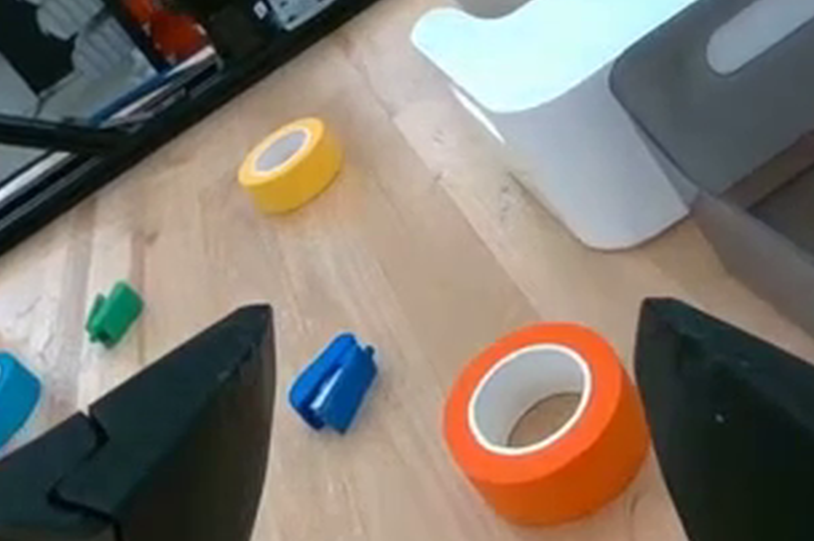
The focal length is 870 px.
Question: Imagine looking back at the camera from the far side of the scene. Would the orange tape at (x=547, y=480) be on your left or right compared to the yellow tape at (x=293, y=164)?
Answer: left

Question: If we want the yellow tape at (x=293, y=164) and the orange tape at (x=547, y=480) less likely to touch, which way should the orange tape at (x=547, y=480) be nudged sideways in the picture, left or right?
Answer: right

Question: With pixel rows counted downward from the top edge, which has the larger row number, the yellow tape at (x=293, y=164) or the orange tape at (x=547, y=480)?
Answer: the orange tape

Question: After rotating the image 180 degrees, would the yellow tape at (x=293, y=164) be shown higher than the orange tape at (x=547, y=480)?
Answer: no

